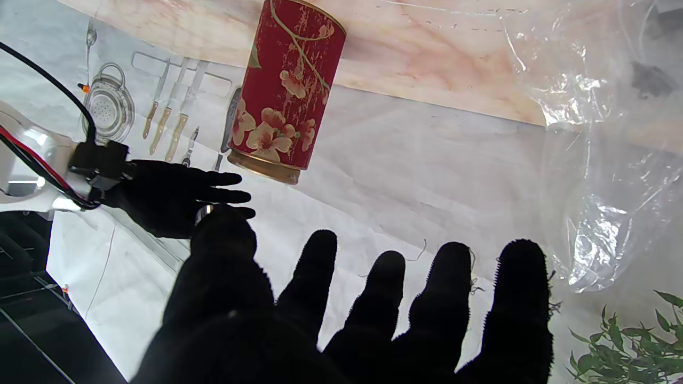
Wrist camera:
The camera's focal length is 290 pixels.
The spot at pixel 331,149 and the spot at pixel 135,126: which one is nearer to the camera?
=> spot at pixel 331,149
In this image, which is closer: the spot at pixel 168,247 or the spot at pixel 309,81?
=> spot at pixel 309,81
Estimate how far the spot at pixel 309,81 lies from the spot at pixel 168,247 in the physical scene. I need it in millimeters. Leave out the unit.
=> 661
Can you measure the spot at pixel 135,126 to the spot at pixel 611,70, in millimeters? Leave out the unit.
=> 1045
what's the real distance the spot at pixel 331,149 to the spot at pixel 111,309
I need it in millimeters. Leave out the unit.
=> 792
